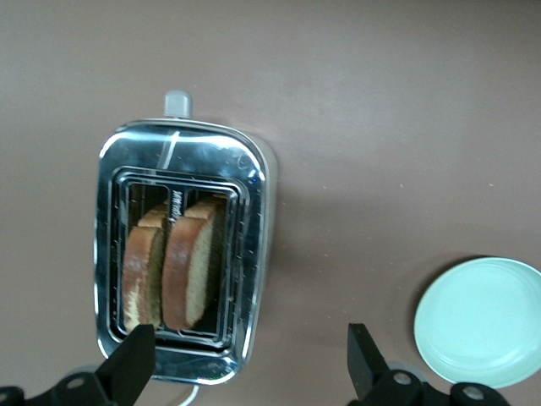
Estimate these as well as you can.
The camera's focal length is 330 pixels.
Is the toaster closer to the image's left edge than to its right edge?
yes

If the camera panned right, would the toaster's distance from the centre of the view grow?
yes

